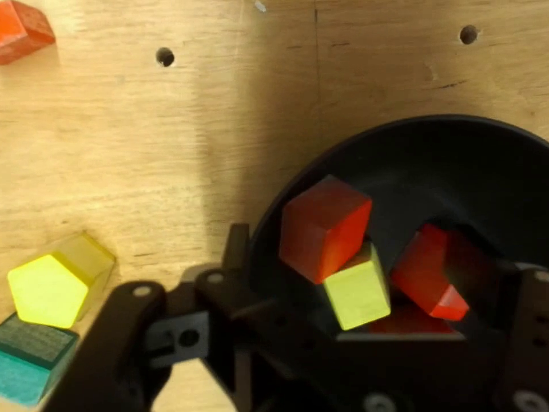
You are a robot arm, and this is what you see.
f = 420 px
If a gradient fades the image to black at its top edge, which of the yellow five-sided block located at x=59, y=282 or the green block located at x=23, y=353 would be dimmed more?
the yellow five-sided block

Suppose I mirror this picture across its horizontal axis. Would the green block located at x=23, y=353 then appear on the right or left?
left

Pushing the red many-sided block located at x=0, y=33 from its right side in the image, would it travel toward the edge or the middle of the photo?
the edge

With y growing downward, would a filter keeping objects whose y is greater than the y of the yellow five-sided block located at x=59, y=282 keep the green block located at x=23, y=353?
yes

